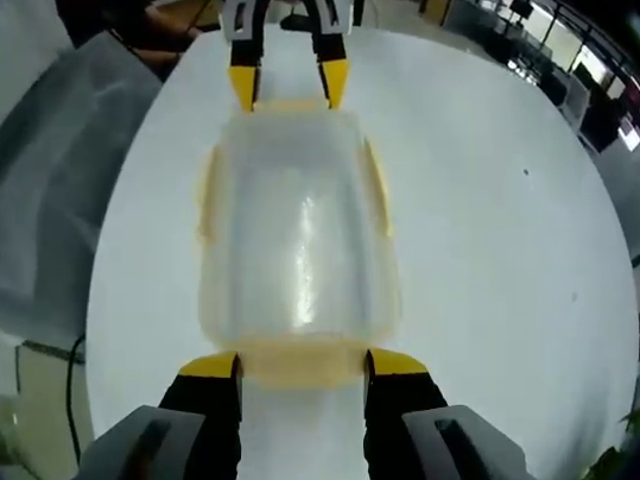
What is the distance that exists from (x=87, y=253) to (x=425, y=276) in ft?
1.227

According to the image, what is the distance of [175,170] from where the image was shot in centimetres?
23.9

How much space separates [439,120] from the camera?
0.317 metres

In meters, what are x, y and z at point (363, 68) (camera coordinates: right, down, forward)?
(0.082, -0.295, 0.358)

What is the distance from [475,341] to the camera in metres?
0.195

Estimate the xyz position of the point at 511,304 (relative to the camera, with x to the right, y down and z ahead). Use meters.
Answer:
(0.212, 0.072, 0.212)

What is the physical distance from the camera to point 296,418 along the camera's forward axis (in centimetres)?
16.1

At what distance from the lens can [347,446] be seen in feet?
0.503

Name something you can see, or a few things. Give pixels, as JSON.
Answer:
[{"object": "yellow end latches", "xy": [303, 360]}]

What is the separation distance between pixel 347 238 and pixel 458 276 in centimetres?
12.6

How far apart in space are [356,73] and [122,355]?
492 millimetres

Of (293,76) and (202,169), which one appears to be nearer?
(202,169)

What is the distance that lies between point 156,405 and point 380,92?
47.3 cm

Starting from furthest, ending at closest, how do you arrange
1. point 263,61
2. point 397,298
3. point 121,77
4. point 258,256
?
point 263,61 → point 121,77 → point 397,298 → point 258,256

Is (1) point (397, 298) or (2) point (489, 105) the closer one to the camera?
(1) point (397, 298)

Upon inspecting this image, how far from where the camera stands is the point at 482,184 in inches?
10.76

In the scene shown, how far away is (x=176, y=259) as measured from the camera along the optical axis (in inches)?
7.94

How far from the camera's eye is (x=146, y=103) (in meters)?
0.301
